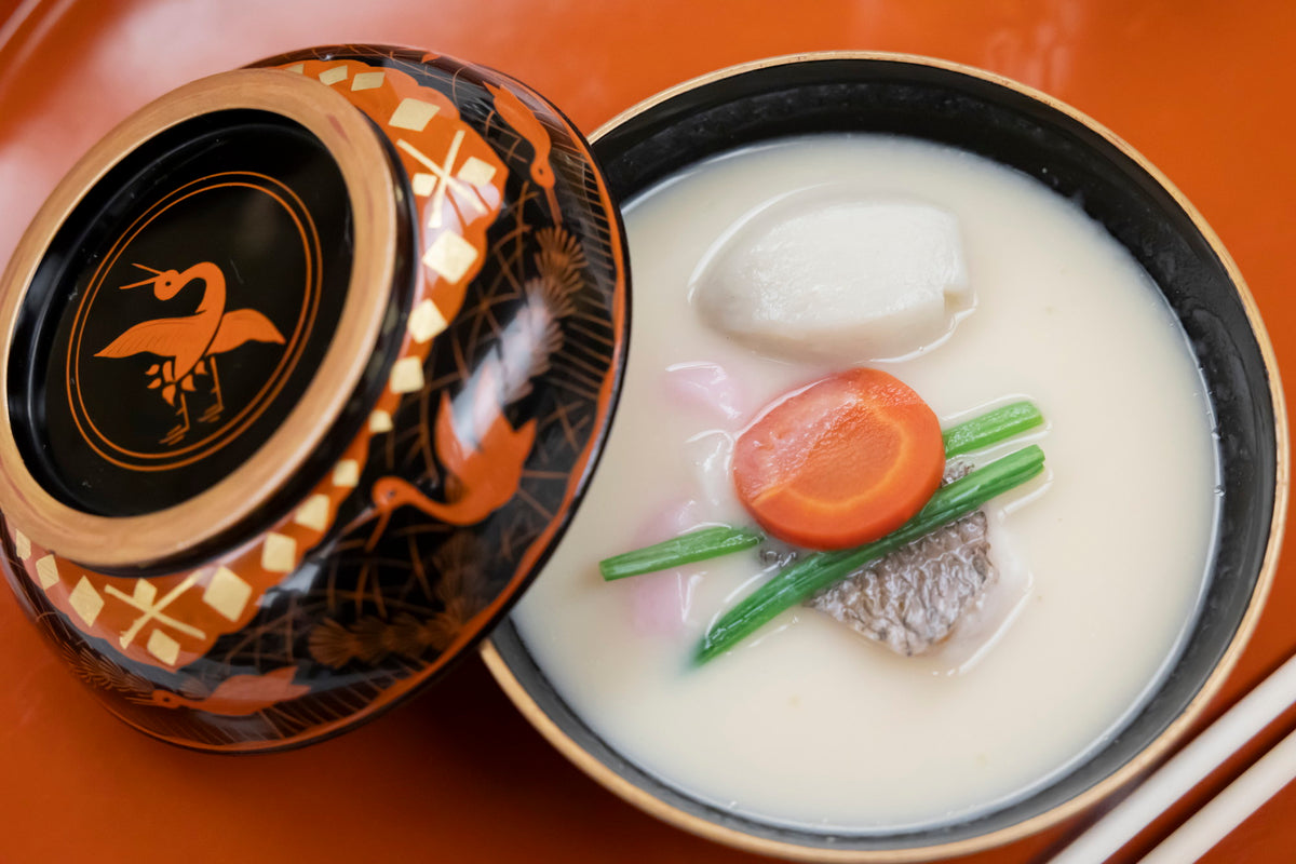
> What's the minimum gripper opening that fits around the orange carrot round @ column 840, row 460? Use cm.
3.0 centimeters.
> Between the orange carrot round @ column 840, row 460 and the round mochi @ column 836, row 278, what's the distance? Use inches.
1.1 inches.
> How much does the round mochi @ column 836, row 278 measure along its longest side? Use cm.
4.1 centimeters.
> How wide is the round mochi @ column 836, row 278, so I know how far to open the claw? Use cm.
2.6 centimeters.
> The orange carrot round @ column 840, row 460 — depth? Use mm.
174 millimeters.
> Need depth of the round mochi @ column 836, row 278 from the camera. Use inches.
7.3 inches.
